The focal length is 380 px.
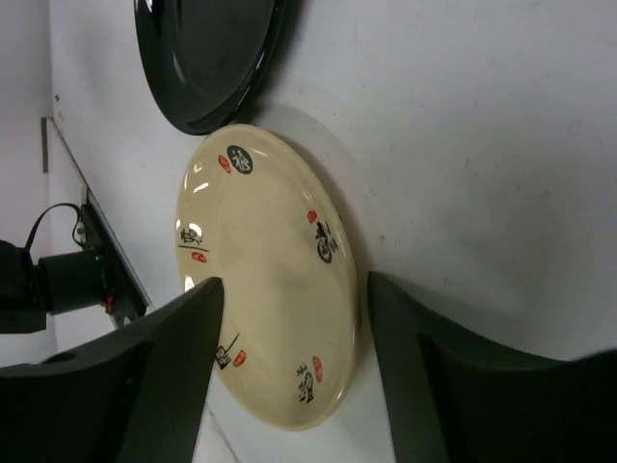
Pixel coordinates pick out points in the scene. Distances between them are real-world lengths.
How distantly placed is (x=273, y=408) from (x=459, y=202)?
145 millimetres

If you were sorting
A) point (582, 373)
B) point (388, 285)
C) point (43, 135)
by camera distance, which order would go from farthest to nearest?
point (43, 135)
point (388, 285)
point (582, 373)

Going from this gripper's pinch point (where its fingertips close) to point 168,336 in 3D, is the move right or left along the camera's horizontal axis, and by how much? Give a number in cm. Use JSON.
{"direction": "left", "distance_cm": 2.9}

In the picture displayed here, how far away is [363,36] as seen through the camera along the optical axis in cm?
13.1

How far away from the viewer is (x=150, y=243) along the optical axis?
318 mm

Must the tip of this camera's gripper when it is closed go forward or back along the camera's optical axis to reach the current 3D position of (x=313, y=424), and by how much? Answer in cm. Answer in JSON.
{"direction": "forward", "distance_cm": 2.2}

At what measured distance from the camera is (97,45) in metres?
0.345

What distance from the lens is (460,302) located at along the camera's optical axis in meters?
0.120

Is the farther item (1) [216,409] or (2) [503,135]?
(1) [216,409]

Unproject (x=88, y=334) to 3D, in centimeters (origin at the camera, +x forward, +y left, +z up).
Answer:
(57.4, 33.8, -15.2)

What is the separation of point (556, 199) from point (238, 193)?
0.148m

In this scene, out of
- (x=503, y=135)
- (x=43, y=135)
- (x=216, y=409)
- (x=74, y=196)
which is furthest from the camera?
(x=43, y=135)

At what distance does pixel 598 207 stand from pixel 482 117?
0.037m

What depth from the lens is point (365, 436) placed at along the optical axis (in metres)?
0.161

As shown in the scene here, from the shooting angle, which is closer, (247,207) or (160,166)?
(247,207)

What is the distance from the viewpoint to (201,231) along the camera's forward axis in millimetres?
234

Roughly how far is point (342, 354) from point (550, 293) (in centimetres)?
8.5

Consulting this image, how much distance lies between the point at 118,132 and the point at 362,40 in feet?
0.922

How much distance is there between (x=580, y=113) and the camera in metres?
0.090

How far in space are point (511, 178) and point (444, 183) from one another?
20 millimetres

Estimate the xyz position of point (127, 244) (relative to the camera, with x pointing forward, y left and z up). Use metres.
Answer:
(0.367, 0.177, -0.010)

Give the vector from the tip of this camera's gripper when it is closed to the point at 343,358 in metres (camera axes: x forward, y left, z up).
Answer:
(0.009, -0.019, -0.032)

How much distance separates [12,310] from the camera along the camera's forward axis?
0.344m

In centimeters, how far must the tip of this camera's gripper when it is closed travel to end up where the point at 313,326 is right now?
3.5

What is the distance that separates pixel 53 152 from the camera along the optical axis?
568 mm

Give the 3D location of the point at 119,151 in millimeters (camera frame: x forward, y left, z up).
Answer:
(344, 174, 75)
